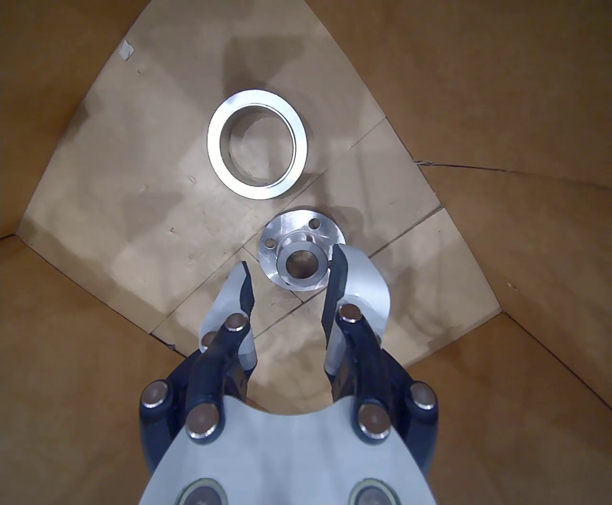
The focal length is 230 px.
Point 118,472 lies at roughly 12.1 cm from the camera.
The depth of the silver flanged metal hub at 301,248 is 14.4 cm.
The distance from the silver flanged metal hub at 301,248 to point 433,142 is 8.9 cm.
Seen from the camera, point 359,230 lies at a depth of 15.4 cm.
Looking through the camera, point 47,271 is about 15.6 cm away.
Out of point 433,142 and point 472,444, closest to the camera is point 433,142.
